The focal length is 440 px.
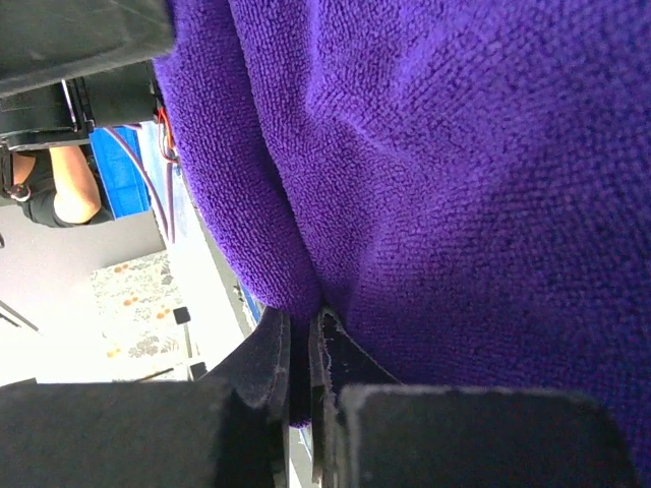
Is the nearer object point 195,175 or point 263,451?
point 263,451

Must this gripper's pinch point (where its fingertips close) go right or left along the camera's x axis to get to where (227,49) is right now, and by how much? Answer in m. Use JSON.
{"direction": "left", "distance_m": 0.018}

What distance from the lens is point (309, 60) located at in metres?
0.107

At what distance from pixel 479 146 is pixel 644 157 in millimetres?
23

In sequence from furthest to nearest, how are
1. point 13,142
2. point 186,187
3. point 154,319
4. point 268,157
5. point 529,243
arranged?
1. point 154,319
2. point 186,187
3. point 13,142
4. point 268,157
5. point 529,243

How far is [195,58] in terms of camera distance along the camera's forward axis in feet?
0.373

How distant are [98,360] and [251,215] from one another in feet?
7.601

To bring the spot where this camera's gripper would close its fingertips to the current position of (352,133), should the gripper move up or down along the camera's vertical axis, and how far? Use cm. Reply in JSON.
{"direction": "up", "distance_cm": 4.4}

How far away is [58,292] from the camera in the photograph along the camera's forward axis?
2.270 meters

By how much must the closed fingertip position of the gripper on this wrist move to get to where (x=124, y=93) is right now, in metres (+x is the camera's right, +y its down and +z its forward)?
(-0.156, -0.142, 0.203)

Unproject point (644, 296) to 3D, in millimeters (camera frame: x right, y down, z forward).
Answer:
(45, 7, 64)

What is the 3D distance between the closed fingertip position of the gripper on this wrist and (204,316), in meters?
0.411

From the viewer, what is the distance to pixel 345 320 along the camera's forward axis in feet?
0.410

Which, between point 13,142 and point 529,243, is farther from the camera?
point 13,142

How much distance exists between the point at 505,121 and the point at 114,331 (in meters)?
2.367

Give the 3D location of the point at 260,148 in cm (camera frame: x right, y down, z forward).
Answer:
(-1.8, -2.6, 12.0)

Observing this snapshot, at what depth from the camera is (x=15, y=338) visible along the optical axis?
221.2 cm

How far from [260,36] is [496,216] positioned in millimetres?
72

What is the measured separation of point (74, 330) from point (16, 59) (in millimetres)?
2431

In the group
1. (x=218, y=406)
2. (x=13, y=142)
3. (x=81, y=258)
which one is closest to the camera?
(x=218, y=406)

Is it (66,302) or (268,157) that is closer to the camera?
(268,157)

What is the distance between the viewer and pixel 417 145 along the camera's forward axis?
3.38 inches

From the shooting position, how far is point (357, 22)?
0.295ft

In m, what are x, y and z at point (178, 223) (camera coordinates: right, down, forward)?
(-0.185, -0.026, 0.545)

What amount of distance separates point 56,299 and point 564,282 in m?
2.644

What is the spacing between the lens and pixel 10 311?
2.897 ft

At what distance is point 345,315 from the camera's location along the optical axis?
12.5 centimetres
